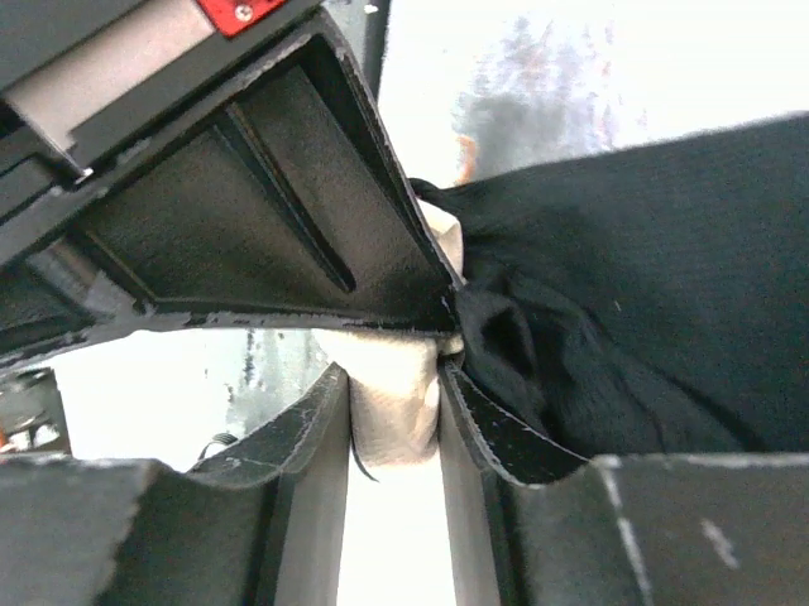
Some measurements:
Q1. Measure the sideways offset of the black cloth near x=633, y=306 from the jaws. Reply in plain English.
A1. I'd say 0.055 m right.

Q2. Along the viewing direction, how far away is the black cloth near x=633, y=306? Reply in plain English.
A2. Depth: 0.113 m.

